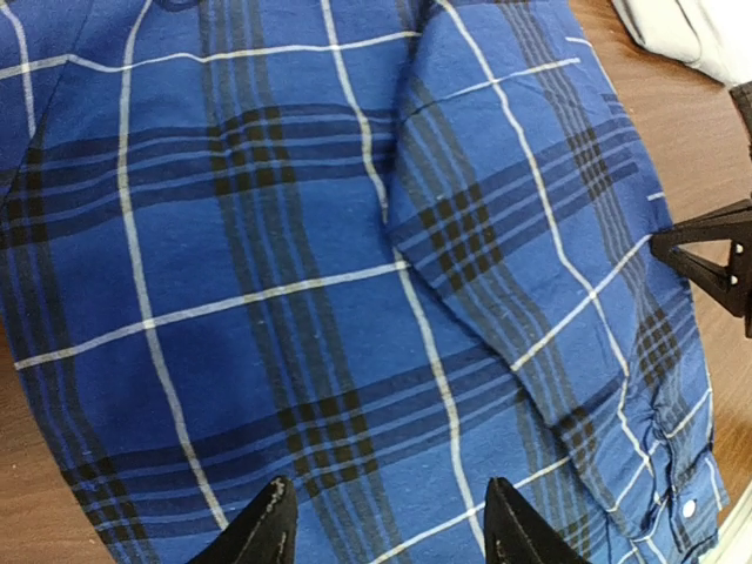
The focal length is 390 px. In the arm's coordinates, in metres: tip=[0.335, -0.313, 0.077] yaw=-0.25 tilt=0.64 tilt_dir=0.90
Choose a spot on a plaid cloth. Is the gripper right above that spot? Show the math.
Plaid cloth: pixel (322, 243)
Spot straight below the gripper: (345, 446)
Offset right in the picture ~ -0.011 m
Offset up in the picture ~ 0.082 m
Picture right, in the arm's axes = (cos(yaw), sin(yaw)) = (cos(-0.25), sin(-0.25)) = (0.969, -0.247)
Picture up, in the arm's axes = (-sin(yaw), cos(yaw)) = (0.247, 0.969)
Move = offset right * picture right + offset up * picture up = -0.011 * (0.969, -0.247) + 0.082 * (0.247, 0.969) = (0.010, 0.082) m
Goal = tip + move = (0.335, -0.313) + (0.010, 0.082) = (0.345, -0.231) m
Length of the move = sqrt(0.010**2 + 0.082**2) = 0.083 m
Lined up (within 0.02 m)? 0.083 >= 0.02, so no
